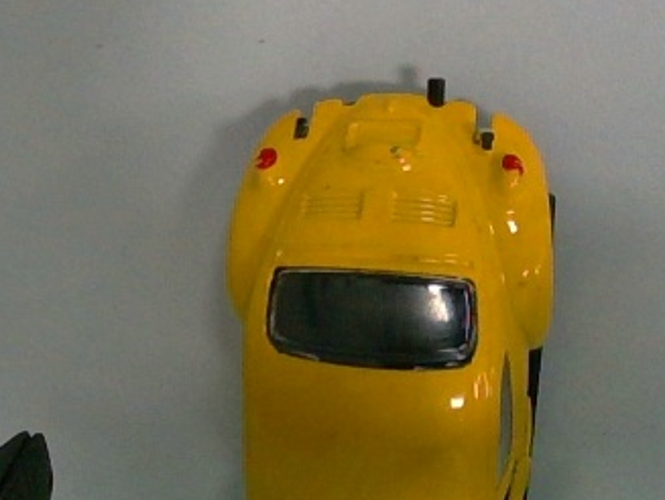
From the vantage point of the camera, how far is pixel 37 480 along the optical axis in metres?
0.092

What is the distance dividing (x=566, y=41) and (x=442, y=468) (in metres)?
0.060

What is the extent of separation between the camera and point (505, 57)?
116 millimetres

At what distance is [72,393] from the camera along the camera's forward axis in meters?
0.163

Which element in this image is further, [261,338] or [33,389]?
[33,389]

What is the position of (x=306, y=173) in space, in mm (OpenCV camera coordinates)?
(-4, -10, 106)

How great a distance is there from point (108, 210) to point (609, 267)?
0.083 m

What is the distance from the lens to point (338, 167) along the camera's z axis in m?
0.103

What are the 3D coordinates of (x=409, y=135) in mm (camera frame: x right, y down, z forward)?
(10, -14, 103)

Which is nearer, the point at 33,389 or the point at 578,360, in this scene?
the point at 578,360

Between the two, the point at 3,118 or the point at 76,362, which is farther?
the point at 76,362

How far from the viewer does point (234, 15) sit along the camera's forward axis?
120 mm

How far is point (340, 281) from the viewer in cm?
9.6

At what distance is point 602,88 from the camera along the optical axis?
0.116 m

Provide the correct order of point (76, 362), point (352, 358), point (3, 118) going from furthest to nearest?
point (76, 362) > point (3, 118) > point (352, 358)

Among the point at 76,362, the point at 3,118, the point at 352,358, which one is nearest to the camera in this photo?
the point at 352,358

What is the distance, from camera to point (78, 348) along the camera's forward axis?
15.6cm

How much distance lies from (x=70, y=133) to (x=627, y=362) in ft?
0.326

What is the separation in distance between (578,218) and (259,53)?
0.054 meters

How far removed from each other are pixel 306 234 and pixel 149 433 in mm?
82

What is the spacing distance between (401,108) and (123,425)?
95 mm

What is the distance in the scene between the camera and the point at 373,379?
0.096 metres

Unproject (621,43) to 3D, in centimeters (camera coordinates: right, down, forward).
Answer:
(3.9, -2.8, 11.3)
